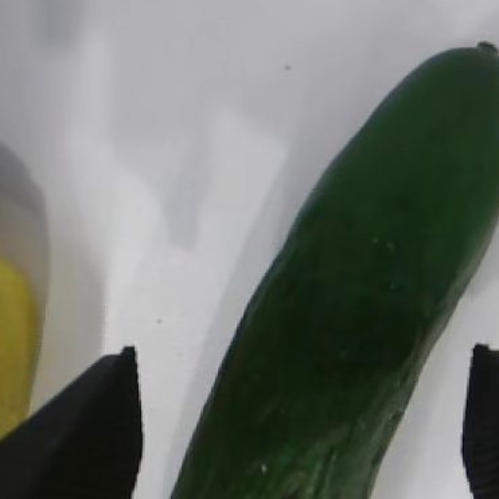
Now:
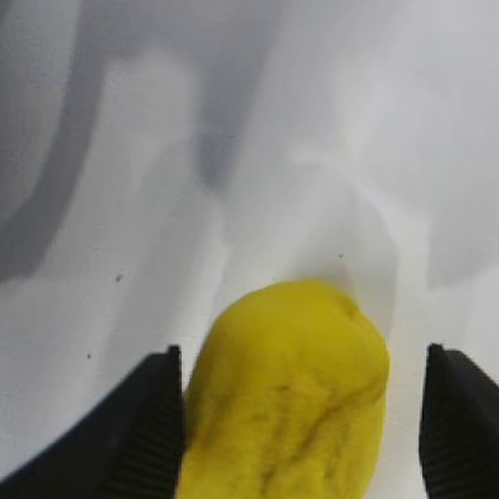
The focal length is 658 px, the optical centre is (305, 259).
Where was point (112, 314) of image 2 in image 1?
out of view
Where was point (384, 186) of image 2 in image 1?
[39, 133]
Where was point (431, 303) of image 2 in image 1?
[97, 238]
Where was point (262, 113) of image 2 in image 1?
out of view
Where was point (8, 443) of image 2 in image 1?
out of view
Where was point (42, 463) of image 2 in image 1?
on the gripper
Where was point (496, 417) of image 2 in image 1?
on the gripper
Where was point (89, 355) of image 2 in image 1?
out of view
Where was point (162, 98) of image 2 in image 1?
out of view
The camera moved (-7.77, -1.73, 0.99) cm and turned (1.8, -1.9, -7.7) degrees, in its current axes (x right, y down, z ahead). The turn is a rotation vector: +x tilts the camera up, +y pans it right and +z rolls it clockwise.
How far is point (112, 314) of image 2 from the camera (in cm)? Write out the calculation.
Same point in image 1: out of view, so can't triangulate
Estimated depth ≈ 18.4 cm
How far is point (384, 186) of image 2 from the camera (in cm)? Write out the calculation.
Same point in image 1: (39, 133)
Lens distortion: small
With the camera's turn undone = (39, 133) rotated by (-1.8, 1.9, 7.7) degrees = (83, 123)
Parallax in x = 83 - 384 = -301 px
Pixels from centre = 83 - 305 = -222 px
Depth = (focal length · move right - pixels from centre · move ahead) / parallax = (658 · (-7.77) - (-222) · 0.99) / (-301) = (-5112.66 - (-219.78)) / (-301) = -4892.88 / (-301) = 16.3 cm
